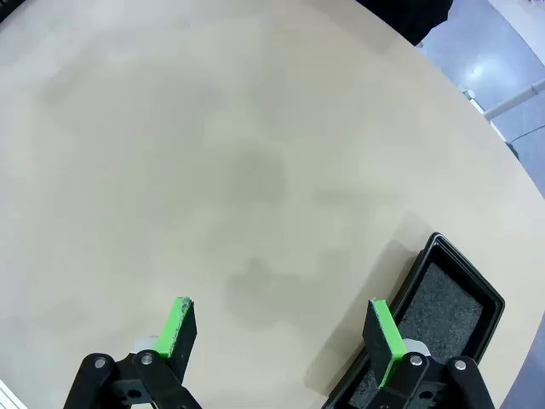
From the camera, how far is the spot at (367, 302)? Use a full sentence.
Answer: In camera coordinates, the spot at (367, 302) has a depth of 25.4 cm.
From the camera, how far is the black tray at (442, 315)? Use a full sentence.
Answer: In camera coordinates, the black tray at (442, 315) has a depth of 25.0 cm.
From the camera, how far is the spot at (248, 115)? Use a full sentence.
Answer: In camera coordinates, the spot at (248, 115) has a depth of 26.6 cm.
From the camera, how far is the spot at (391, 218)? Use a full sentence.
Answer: In camera coordinates, the spot at (391, 218) has a depth of 27.1 cm.
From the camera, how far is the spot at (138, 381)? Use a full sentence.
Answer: In camera coordinates, the spot at (138, 381) has a depth of 7.9 cm.
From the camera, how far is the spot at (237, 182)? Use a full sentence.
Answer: In camera coordinates, the spot at (237, 182) has a depth of 25.4 cm.
